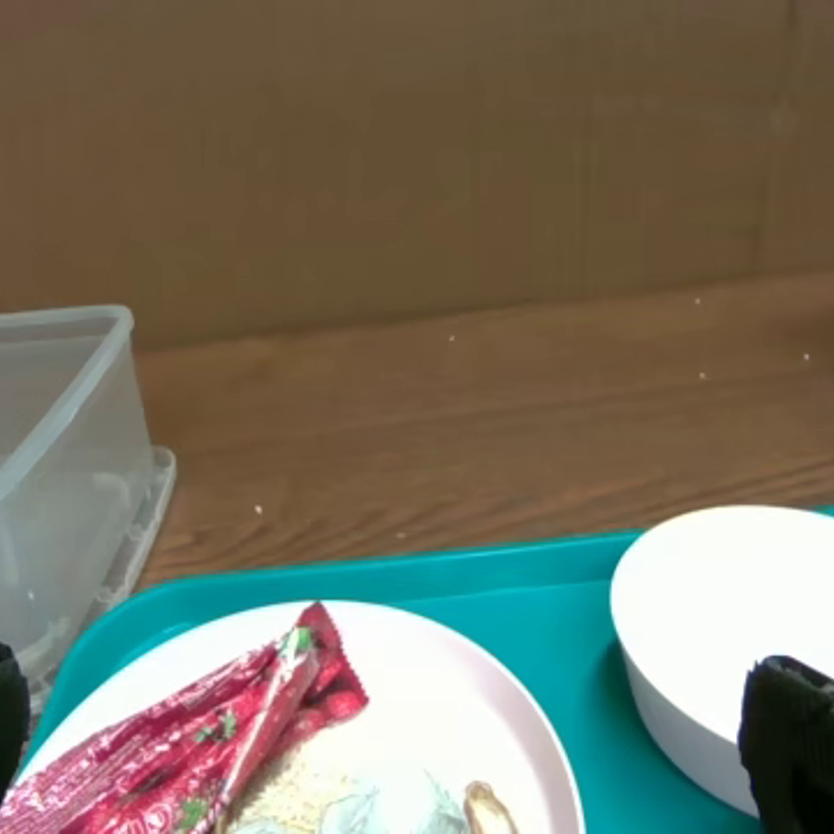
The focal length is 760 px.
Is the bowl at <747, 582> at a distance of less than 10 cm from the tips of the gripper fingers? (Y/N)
N
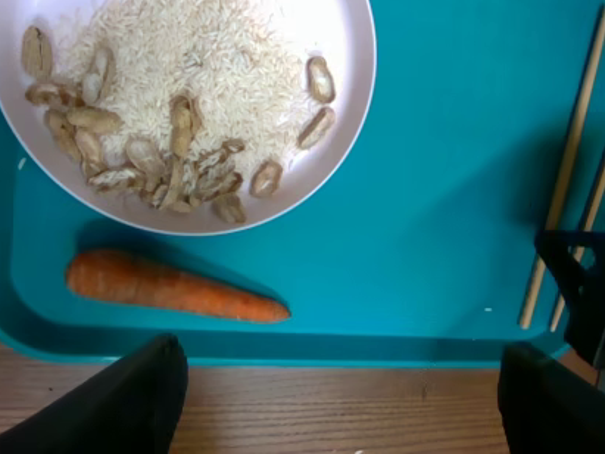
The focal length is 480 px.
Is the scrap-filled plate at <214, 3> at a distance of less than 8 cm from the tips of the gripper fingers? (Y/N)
N
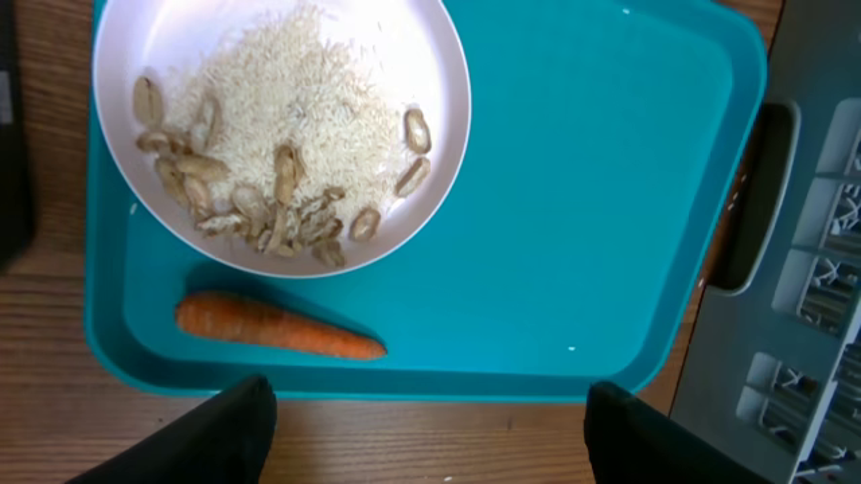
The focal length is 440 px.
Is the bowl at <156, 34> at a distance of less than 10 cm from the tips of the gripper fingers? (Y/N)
N
